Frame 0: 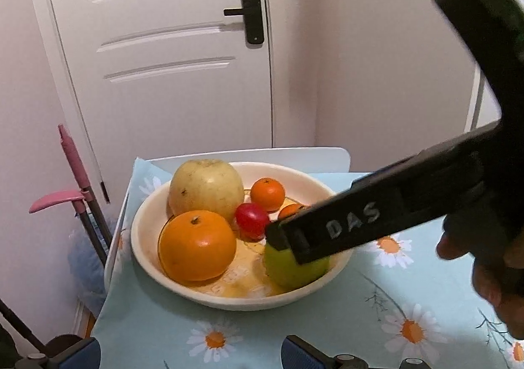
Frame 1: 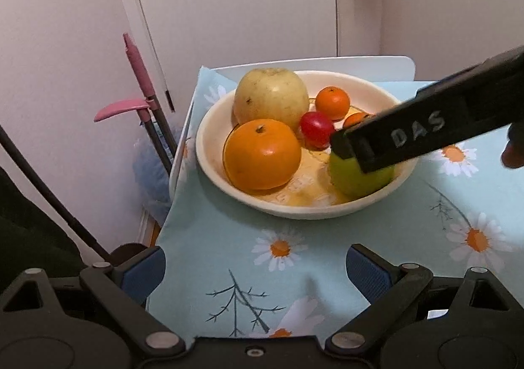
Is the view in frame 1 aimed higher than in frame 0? no
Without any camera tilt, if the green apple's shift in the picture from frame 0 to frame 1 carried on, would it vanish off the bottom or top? top
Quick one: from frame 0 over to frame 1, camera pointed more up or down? down
